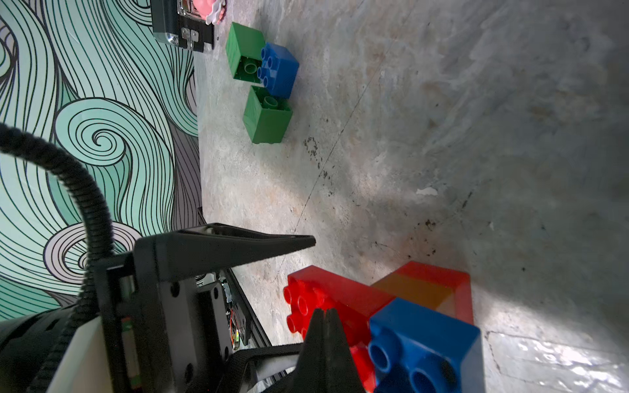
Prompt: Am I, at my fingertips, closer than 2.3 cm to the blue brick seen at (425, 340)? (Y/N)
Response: N

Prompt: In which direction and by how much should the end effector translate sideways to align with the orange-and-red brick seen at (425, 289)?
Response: It's 4.8 cm right.

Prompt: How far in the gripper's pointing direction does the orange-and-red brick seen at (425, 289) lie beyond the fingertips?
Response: Roughly 1.1 cm ahead of the tips.

